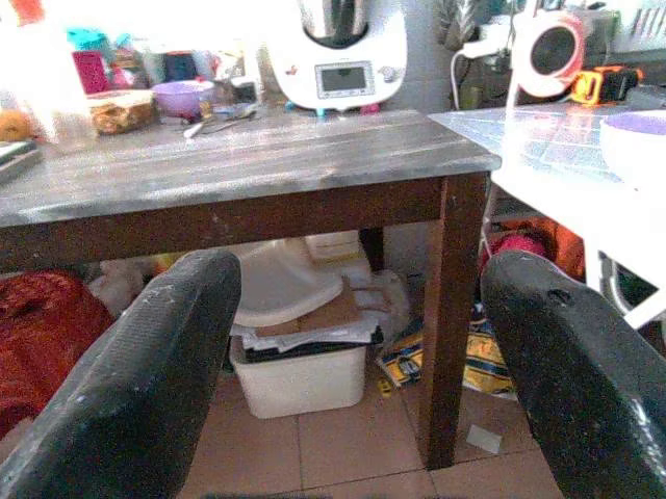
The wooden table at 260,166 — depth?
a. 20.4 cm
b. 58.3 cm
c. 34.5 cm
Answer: b.
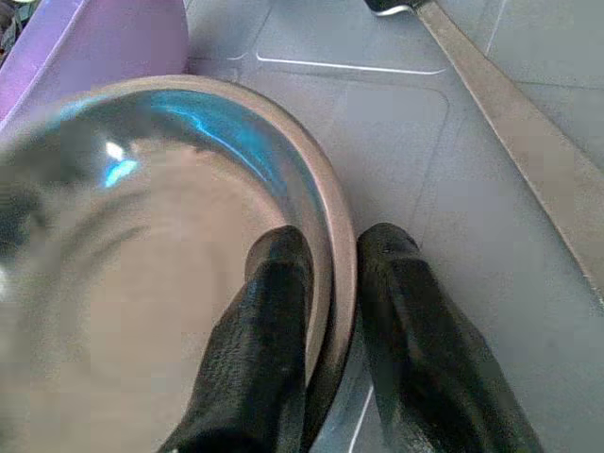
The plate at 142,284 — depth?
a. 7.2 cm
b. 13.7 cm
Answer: b.
